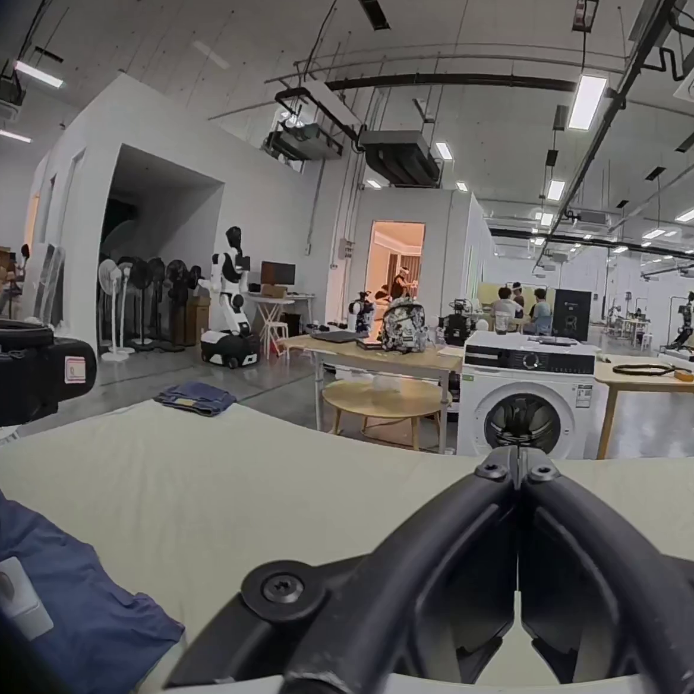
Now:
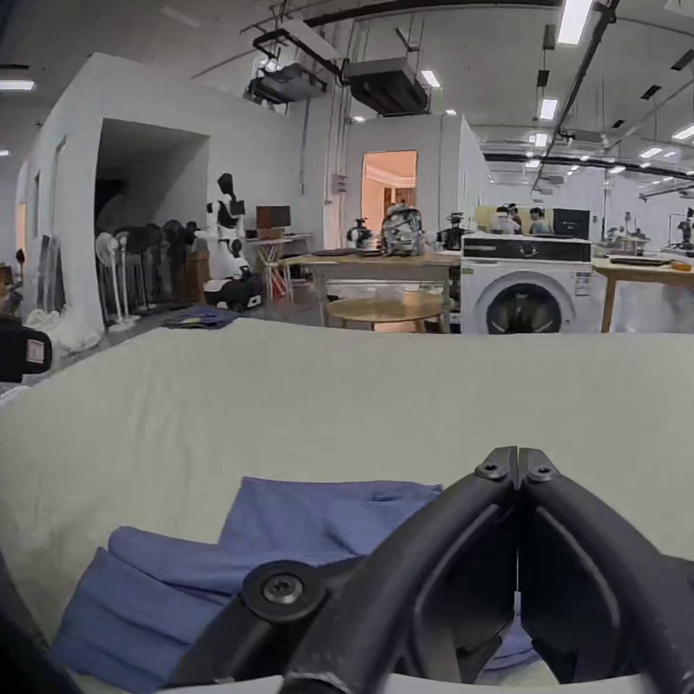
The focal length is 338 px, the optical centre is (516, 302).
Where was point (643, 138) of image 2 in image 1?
[647, 218]
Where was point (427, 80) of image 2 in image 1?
[440, 152]
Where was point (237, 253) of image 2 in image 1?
[238, 308]
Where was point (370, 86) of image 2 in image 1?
[384, 156]
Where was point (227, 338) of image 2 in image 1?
[221, 429]
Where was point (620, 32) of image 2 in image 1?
[629, 115]
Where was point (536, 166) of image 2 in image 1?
[541, 243]
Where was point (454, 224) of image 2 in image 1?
[457, 311]
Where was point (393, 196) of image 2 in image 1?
[398, 263]
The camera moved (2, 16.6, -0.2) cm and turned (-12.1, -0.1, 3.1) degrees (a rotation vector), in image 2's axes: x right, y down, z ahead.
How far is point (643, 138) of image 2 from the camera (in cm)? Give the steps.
Same point in image 1: (647, 218)
Lens distortion: too large to triangulate
Depth by eye ≈ 764.3 cm
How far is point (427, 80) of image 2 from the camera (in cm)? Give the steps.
Same point in image 1: (440, 152)
Lens distortion: too large to triangulate
Depth by eye ≈ 763.3 cm
